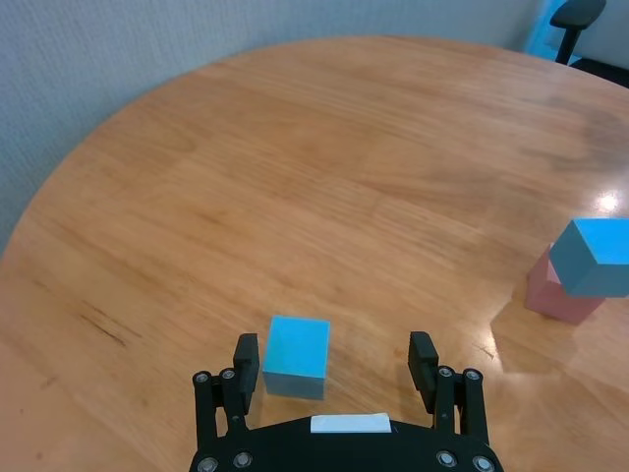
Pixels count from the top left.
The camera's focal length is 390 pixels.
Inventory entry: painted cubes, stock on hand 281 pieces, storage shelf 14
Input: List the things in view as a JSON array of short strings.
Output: ["wooden table", "blue block", "blue block", "pink block", "black gripper", "chair", "wall"]
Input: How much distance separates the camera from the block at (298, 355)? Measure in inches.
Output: 7.2 inches
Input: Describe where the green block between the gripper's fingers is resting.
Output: The block between the fingers is blue, not green, and it rests on a wooden table.
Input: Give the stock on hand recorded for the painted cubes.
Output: 281 pieces
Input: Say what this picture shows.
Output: A black two-fingered gripper is positioned over a round-edged wooden table, with one blue block near its fingers and another blue block on top of a pink one to the right.
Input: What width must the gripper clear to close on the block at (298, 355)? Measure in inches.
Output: 1.2 inches
